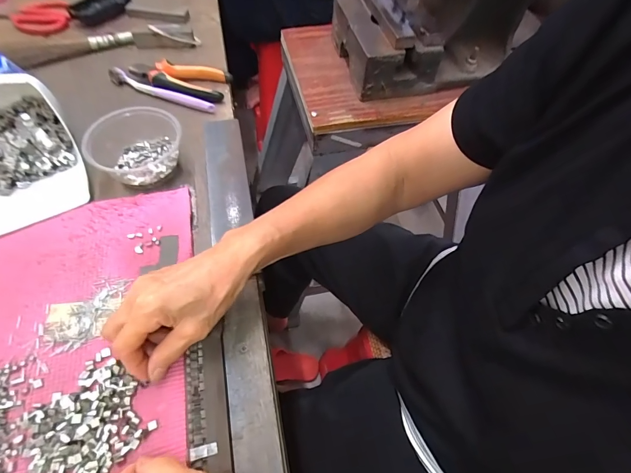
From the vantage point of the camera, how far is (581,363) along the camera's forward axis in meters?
0.191

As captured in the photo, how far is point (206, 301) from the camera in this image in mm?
277

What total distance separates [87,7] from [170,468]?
0.758 metres

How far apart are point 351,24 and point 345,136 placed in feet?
0.617

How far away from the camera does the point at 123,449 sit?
27.2 cm

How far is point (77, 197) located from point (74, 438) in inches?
10.44

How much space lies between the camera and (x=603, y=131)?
0.200 m

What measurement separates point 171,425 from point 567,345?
293 mm

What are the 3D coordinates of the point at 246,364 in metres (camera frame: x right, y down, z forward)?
(-0.065, 0.120, 0.325)

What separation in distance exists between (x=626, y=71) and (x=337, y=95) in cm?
45.4

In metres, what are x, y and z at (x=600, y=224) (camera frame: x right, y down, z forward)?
(0.153, -0.007, 0.185)

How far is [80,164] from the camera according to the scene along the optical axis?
41.8 centimetres

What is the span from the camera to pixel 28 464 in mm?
265

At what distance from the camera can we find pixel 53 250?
1.199 ft

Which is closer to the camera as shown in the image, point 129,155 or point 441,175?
point 441,175

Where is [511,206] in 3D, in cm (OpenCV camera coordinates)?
(14.6, -2.2, 25.8)

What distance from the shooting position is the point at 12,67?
18.38 inches

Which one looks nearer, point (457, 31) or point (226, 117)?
point (226, 117)

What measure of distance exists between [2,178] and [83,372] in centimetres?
26.6

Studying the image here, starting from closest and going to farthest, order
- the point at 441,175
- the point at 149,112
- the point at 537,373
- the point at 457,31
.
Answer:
the point at 537,373, the point at 441,175, the point at 149,112, the point at 457,31

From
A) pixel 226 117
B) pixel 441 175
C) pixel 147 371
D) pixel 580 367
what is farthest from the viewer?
pixel 226 117

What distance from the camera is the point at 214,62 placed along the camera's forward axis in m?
0.607

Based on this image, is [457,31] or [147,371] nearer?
[147,371]
